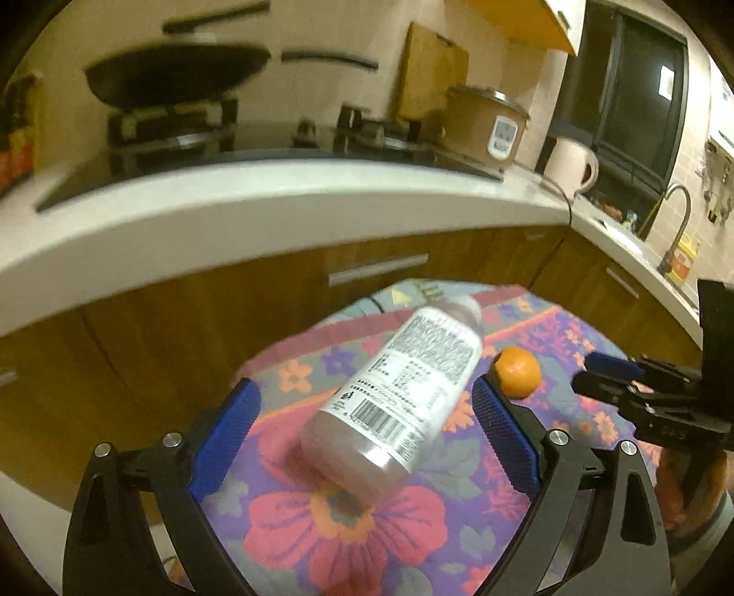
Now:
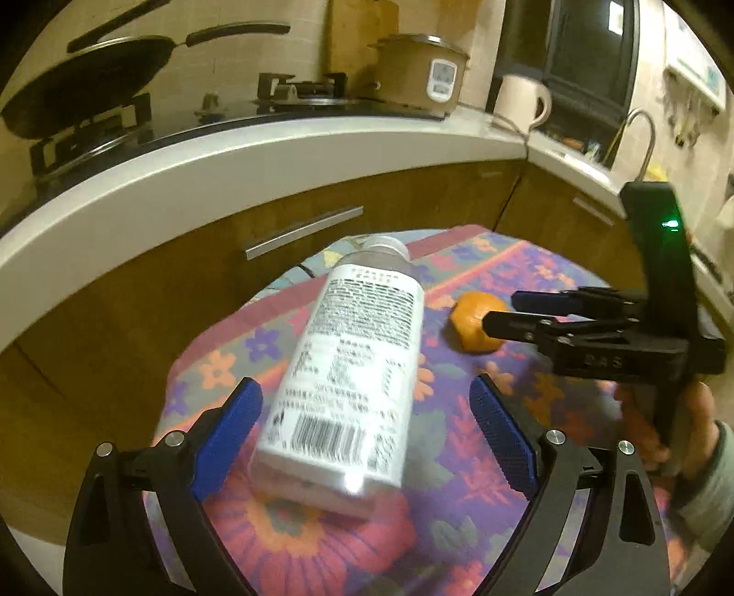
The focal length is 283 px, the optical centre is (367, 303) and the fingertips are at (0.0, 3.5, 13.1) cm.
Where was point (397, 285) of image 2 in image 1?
[465, 337]
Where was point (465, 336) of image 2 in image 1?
[503, 382]
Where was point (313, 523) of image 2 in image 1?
[366, 516]
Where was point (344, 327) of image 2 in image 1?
[416, 352]
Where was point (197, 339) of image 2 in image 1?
[274, 346]
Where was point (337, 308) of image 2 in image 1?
[415, 338]
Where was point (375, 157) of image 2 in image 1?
[441, 211]
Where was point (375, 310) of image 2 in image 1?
[442, 349]
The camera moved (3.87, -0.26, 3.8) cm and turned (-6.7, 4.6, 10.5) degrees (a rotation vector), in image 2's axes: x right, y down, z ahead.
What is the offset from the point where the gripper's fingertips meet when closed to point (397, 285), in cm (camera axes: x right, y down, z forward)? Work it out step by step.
Same point in image 1: (465, 337)
Lens distortion: too large to triangulate
Depth ≈ 15.5 cm
Right of the camera = (x - centre x) * depth / focal length = (397 - 367) * 15.5 / 283 = 1.6 cm
Down from the camera = (y - centre y) * depth / focal length = (285 - 303) * 15.5 / 283 = -1.0 cm
From the fingertips = (right, down, depth) - fingertips = (1.6, -1.0, 15.5) - (0.0, 3.5, 13.1) = (1.6, -4.5, 2.4) cm
Would closing now pinch that exact spot? no
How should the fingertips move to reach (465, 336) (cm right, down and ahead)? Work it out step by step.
Same point in image 1: (503, 382)
Lens distortion: too large to triangulate
Depth ≈ 19.4 cm
Right of the camera ≈ 7.1 cm
Down from the camera ≈ 2.4 cm
From the fingertips = (right, down, depth) - fingertips = (7.1, 2.4, 19.4) - (0.0, 3.5, 13.1) = (7.1, -1.1, 6.3) cm
Would closing now pinch that exact spot? no
